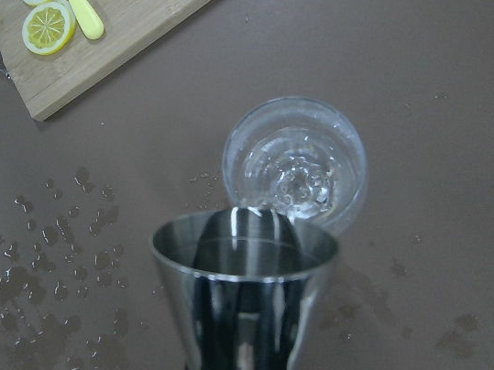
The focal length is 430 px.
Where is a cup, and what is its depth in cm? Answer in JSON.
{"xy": [238, 321], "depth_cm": 22.2}
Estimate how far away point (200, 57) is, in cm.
42.5
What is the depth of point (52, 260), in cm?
42.3
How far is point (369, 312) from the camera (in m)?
0.346
